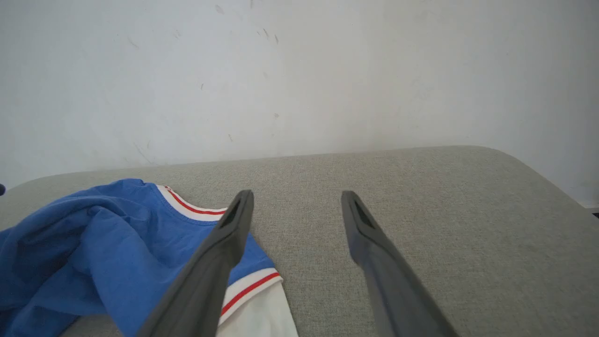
Give me the depth of the spot at (x=257, y=174). Measure in millimetres. Digits only. -> 378
quick q: the white wall at (x=299, y=70) under 600mm from the cam? -> Yes
Compute the depth of the garment at (x=94, y=234) in camera coordinates. Measure in millimetres. Digits only. -> 213
Check whether the spot at (x=500, y=167) lies at a greater depth than the spot at (x=502, y=82). -> No
The spot at (x=257, y=174) and the garment at (x=94, y=234): distance? Measure in millimetres. Digits only. -> 214
If I'm looking through this camera, how far away is the spot at (x=108, y=199)? Measure in millimetres. Digits only. -> 245
